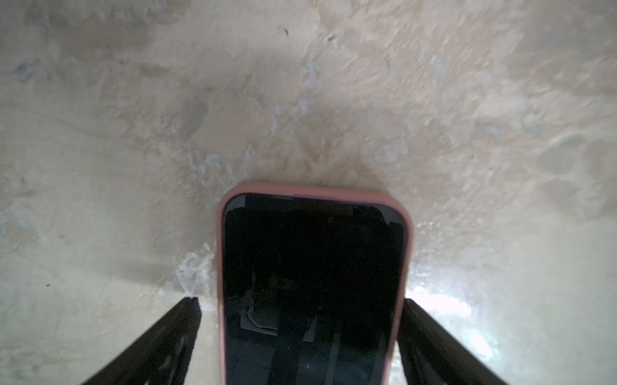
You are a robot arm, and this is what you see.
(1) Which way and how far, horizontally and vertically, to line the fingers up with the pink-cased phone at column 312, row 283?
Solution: right by 0.005 m and up by 0.019 m
